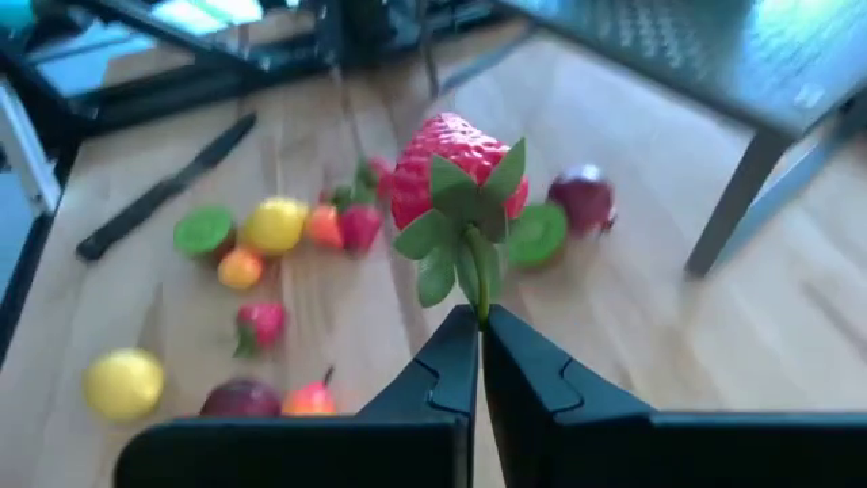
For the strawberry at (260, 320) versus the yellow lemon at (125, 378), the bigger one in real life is the yellow lemon.
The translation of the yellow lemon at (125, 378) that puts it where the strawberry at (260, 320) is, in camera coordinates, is 7.8cm right, 3.4cm up and 2.6cm forward.
